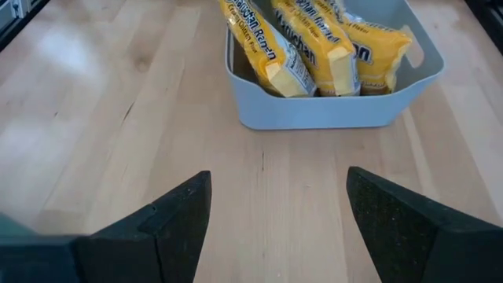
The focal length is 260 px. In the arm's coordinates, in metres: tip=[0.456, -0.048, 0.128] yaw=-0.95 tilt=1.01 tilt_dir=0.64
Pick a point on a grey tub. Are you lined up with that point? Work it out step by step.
Grey tub: pixel (330, 110)
Spot straight below the gripper: (267, 258)
Gap right in the picture ≈ 0.063 m
Gap up in the picture ≈ 0.123 m
Picture right, in the arm's axes = (cos(yaw), sin(yaw)) = (cos(-0.95), sin(-0.95)) = (0.582, -0.813)
Picture up, in the arm's axes = (-sin(yaw), cos(yaw)) = (0.813, 0.582)
Move = gap right × picture right + gap up × picture up = 0.063 × (0.582, -0.813) + 0.123 × (0.813, 0.582) = (0.137, 0.020) m
Target = tip + move = (0.456, -0.048) + (0.137, 0.020) = (0.593, -0.028) m
Length of the move = √(0.137² + 0.020²) = 0.138 m
Lined up (within 0.02 m)? 0.138 ≥ 0.02, so no
